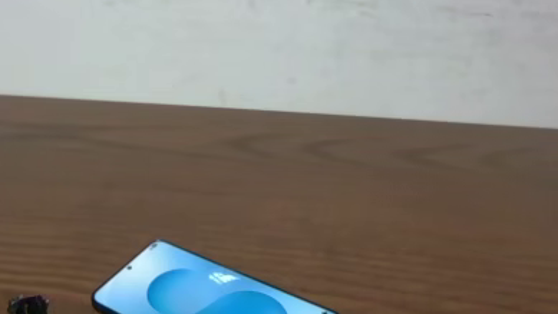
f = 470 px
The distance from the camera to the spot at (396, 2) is 56.0 cm.
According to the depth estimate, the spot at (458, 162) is 52.0 cm from the camera.
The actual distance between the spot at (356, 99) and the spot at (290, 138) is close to 11.9 cm.
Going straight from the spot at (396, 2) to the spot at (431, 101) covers 13.5 cm.
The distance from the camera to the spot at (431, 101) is 61.3 cm.
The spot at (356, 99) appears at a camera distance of 61.0 cm.
